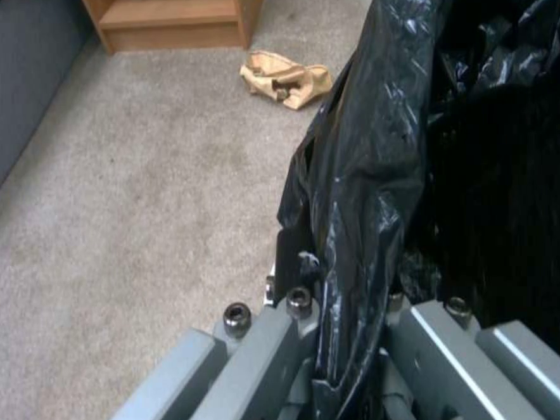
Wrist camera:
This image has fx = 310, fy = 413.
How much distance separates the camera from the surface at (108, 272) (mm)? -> 501 mm
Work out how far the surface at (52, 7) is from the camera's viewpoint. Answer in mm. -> 723 mm
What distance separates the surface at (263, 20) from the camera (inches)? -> 31.8 in
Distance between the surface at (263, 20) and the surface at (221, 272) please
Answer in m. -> 0.558 m
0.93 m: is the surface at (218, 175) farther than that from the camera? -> no
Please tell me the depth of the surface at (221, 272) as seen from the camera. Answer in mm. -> 476 mm
